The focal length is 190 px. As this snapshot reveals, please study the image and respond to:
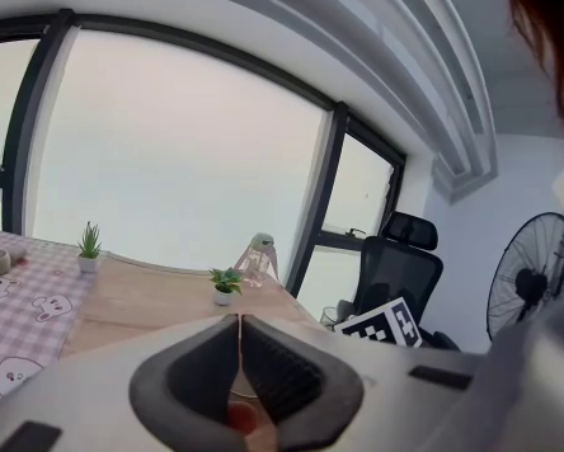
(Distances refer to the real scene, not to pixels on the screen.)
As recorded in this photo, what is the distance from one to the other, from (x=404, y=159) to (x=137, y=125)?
6.818ft

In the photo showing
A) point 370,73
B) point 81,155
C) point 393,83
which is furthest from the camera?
point 393,83

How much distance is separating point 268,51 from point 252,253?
99.5 centimetres

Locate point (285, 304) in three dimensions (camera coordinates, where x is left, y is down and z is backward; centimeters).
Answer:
(-1.6, 25.1, -60.0)

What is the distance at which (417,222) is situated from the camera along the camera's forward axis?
3.587ft

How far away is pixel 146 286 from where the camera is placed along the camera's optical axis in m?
0.423

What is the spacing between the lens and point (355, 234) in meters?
1.580

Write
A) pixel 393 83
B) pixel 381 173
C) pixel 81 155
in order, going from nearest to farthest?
pixel 81 155
pixel 393 83
pixel 381 173

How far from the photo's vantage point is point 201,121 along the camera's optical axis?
824 millimetres

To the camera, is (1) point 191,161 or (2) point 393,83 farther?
(2) point 393,83

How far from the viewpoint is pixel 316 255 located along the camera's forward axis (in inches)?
55.32

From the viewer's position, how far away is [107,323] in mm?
254

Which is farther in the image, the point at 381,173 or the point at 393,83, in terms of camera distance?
the point at 381,173

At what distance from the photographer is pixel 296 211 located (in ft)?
4.070

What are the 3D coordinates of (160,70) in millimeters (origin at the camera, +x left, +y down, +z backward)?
(557, -780, -653)

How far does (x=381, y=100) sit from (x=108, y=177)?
60.62 inches

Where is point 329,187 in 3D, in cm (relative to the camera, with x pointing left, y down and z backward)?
(-31.0, -24.6, -123.6)

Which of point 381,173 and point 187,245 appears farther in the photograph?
point 381,173

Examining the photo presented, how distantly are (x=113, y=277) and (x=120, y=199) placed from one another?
0.520 m

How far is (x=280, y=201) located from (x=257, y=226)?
20.8cm

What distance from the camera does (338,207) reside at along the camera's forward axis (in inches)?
55.36

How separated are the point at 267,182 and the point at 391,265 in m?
0.871

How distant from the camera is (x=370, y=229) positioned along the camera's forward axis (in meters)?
1.691
